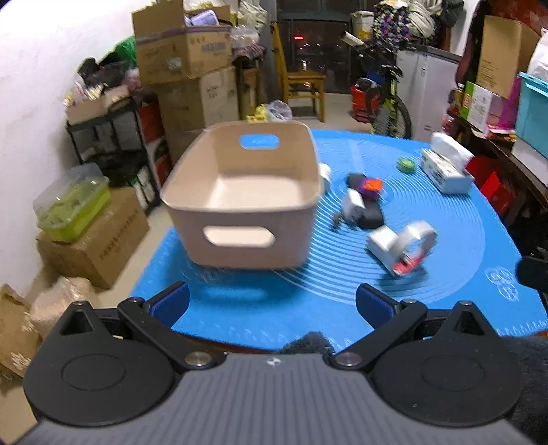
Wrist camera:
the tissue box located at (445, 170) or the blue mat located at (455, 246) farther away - the tissue box
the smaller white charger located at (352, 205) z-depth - 41.4 centimeters
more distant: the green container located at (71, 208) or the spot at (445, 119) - the spot at (445, 119)
